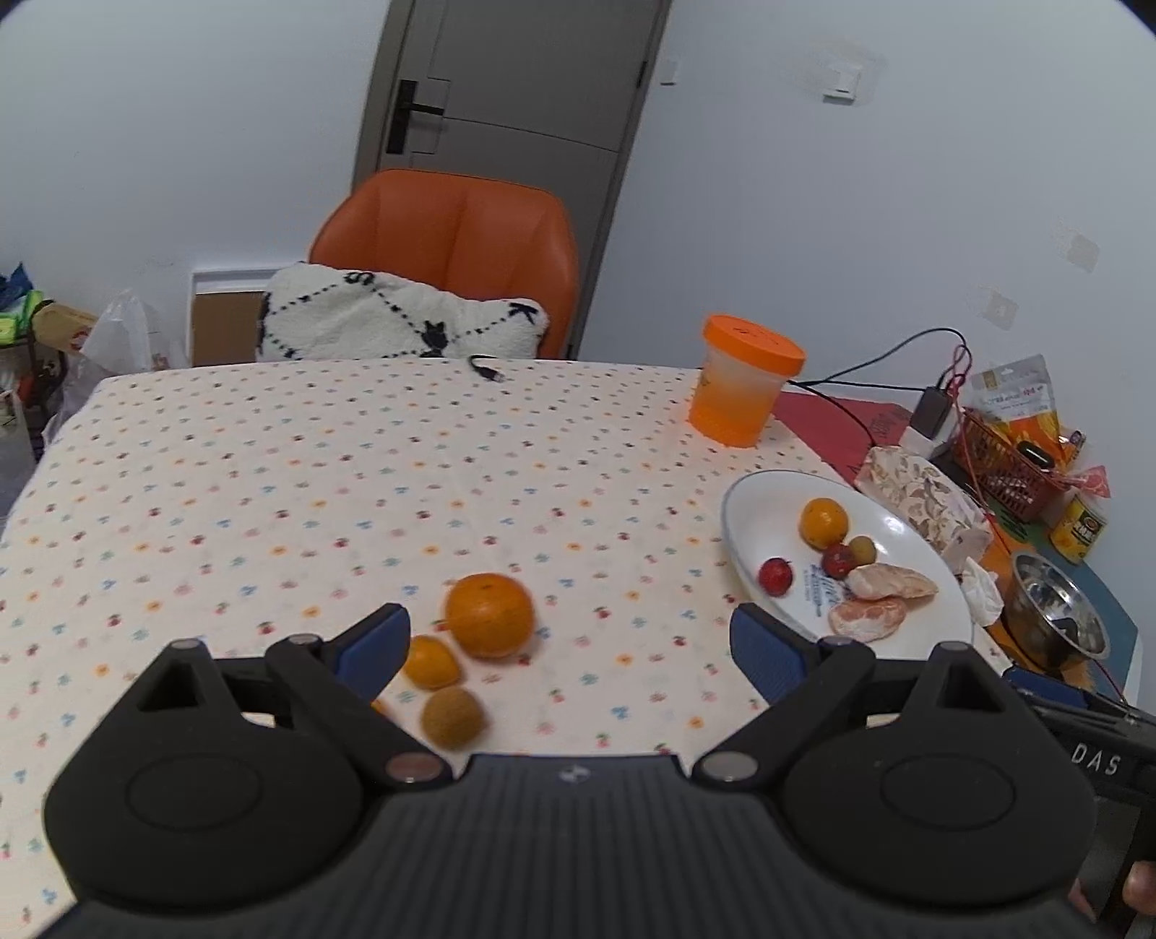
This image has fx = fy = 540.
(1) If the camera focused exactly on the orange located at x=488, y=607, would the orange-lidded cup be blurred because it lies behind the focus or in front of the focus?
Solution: behind the focus
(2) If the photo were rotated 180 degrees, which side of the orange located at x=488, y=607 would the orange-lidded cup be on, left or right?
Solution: left
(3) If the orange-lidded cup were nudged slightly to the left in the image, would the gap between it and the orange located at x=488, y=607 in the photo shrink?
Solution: yes
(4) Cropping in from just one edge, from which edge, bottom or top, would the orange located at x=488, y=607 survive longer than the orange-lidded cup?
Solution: top
